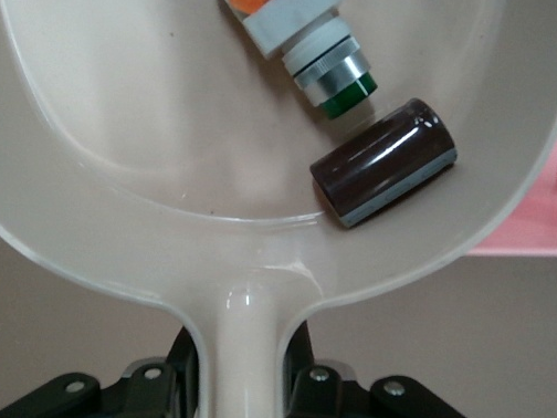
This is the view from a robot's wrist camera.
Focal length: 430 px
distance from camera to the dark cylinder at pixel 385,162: 17.0 cm.
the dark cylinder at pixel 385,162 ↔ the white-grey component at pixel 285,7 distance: 7.2 cm.
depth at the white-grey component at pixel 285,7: 16.4 cm.
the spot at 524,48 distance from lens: 15.9 cm.
